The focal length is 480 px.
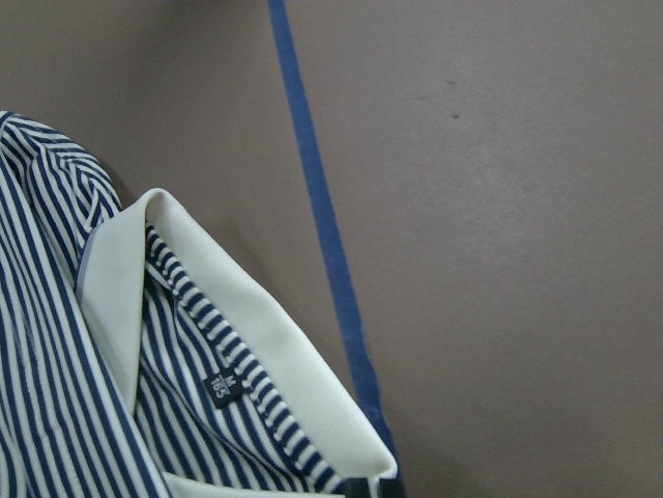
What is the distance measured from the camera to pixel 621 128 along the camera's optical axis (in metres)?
0.219

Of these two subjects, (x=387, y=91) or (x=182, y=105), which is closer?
(x=387, y=91)

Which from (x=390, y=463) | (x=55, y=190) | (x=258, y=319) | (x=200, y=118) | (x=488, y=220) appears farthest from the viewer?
(x=200, y=118)

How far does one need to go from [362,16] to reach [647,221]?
0.183 m

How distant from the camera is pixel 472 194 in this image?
21.9cm

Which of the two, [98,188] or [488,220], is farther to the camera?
[98,188]

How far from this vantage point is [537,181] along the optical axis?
0.216m

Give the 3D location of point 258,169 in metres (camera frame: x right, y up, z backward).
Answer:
(-0.038, 0.040, -0.245)

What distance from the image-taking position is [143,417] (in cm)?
19.2

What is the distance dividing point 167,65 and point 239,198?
10.9 cm

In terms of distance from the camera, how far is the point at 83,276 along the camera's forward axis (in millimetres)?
207

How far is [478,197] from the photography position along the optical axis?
218mm

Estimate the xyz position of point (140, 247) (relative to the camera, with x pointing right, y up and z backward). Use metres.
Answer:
(-0.083, 0.000, -0.208)

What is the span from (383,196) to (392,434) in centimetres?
10.5

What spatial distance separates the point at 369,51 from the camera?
0.863ft

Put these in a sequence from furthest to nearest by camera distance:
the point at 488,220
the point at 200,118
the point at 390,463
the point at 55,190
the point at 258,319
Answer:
the point at 200,118, the point at 55,190, the point at 488,220, the point at 258,319, the point at 390,463

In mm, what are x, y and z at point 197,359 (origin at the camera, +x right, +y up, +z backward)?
(-55, -45, -193)

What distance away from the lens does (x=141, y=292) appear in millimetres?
204

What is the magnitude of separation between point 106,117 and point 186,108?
0.050 m

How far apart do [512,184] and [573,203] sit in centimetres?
2.7

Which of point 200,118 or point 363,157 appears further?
point 200,118

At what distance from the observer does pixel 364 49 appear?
264 millimetres

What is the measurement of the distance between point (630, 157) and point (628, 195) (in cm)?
2.0
